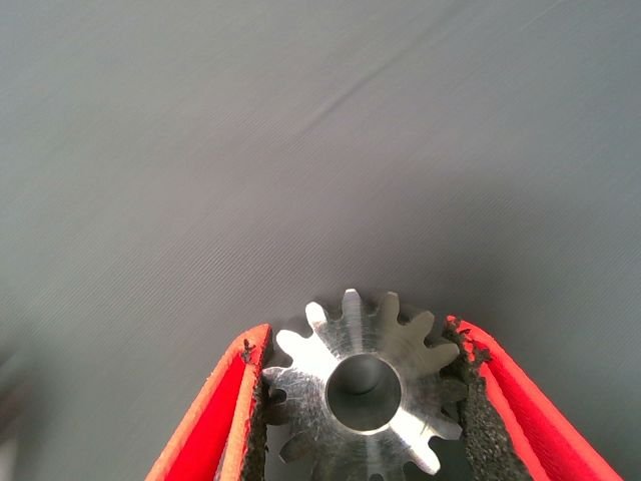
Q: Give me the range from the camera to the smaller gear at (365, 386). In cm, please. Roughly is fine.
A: Along the camera's viewing axis, the smaller gear at (365, 386) is 8 cm out.
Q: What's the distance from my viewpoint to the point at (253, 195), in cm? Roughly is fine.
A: The point at (253, 195) has a depth from the camera of 11 cm.
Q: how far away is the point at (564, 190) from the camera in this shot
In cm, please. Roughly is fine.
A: The point at (564, 190) has a depth from the camera of 11 cm.
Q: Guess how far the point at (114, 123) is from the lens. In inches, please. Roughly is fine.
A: Looking through the camera, the point at (114, 123) is about 4 in away.
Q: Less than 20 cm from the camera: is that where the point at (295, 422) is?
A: yes
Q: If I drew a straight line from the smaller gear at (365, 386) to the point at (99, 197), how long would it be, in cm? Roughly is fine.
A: The distance from the smaller gear at (365, 386) to the point at (99, 197) is 9 cm.
